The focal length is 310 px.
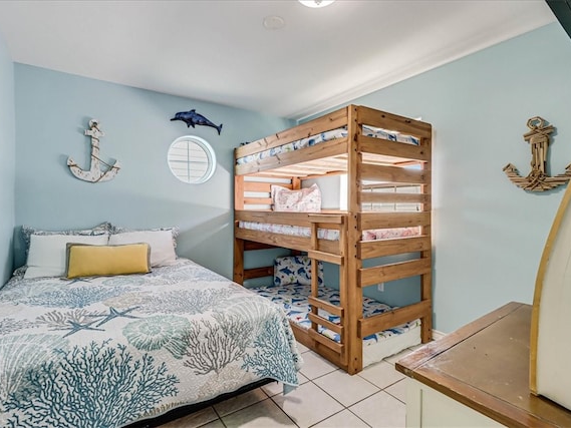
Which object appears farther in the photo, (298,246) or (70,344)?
(298,246)

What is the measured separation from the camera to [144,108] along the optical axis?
3.16 meters

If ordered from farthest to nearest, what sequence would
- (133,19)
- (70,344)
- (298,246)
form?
(298,246) → (133,19) → (70,344)

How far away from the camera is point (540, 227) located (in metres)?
2.08

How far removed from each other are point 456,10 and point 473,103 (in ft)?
2.43

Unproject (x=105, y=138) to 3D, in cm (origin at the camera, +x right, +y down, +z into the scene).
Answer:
(-177, -74, 297)

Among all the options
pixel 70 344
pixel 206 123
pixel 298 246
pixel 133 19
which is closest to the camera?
pixel 70 344

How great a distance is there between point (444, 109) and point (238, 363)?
2473 mm

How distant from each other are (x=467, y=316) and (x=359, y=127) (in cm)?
170

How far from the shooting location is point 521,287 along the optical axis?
216 cm

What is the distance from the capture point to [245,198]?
379cm

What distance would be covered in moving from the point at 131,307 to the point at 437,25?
8.62 feet

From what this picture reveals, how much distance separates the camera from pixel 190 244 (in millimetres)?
3475

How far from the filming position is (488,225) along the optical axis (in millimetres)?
2339

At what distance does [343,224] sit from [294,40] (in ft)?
4.56

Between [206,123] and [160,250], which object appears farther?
[206,123]

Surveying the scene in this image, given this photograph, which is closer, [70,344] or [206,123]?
[70,344]

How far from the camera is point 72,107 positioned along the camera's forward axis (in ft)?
9.26

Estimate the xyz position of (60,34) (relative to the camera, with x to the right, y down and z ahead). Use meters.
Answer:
(-1.62, -1.30, 2.18)

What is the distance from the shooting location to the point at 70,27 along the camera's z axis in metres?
2.09

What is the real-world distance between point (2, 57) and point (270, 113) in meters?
2.61

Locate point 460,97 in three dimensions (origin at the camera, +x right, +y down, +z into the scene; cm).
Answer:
(138, -92, 249)

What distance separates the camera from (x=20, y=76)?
102 inches
